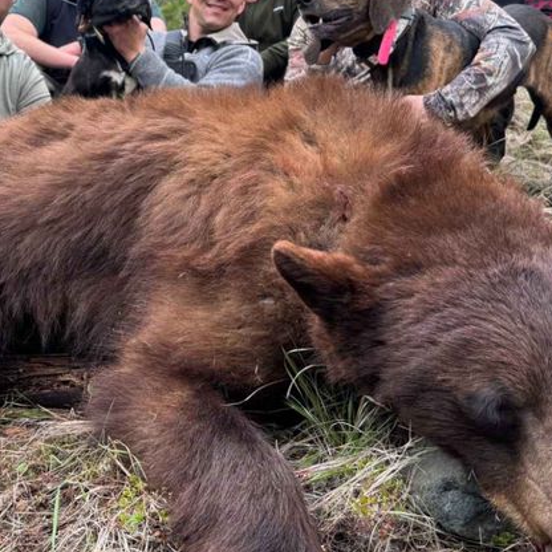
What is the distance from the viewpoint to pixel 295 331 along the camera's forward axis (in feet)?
8.56

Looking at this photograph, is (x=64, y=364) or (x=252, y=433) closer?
(x=252, y=433)

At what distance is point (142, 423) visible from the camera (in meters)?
2.54

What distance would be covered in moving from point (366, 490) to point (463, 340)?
534mm

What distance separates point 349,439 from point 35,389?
1.32 m

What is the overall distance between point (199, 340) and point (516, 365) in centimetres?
88

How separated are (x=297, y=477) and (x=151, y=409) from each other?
464mm

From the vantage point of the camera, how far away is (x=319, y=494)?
8.43ft

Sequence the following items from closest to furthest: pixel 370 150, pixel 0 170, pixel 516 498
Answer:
pixel 516 498 → pixel 370 150 → pixel 0 170

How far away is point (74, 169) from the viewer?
3.16 m

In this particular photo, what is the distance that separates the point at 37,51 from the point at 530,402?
503 centimetres

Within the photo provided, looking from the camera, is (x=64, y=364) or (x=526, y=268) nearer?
(x=526, y=268)

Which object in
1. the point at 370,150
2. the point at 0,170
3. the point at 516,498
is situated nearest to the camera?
the point at 516,498

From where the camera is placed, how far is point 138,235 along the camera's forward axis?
2986 mm

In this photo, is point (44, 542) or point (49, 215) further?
point (49, 215)

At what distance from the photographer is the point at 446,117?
15.3 feet

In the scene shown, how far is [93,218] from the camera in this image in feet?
10.1

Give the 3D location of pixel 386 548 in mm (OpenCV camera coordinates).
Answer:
(280, 697, 2379)

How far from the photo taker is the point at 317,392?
9.08 feet

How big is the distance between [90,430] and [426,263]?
3.75 feet

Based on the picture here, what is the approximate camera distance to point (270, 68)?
6590 millimetres

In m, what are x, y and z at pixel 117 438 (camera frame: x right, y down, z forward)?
(-0.46, 0.47, 2.62)

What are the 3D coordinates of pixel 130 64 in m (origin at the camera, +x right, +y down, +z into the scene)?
(-0.77, -1.12, 4.66)
